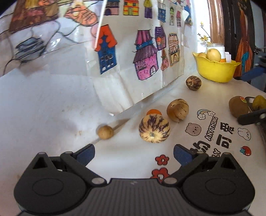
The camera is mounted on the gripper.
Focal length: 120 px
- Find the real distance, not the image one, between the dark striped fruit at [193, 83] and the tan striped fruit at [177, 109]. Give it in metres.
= 0.186
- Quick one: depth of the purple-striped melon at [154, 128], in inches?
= 7.4
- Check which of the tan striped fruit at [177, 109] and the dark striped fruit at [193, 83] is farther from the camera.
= dark striped fruit
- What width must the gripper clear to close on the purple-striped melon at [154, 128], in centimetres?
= 5.1
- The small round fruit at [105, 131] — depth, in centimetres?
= 21.3
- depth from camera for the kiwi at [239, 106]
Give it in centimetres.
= 21.7
